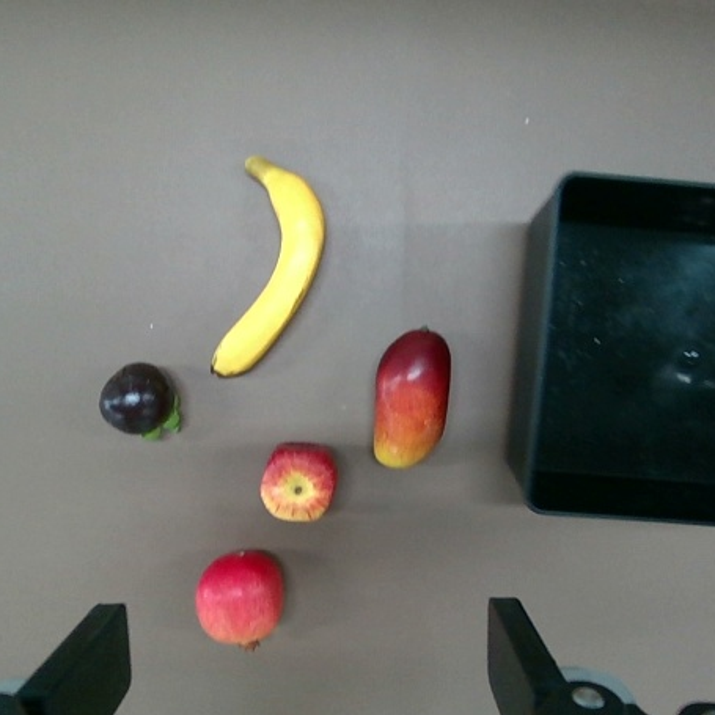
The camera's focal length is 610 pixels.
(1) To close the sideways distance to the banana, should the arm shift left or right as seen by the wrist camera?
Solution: Left.
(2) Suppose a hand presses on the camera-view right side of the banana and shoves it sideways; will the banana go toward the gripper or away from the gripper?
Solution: Away from the gripper.
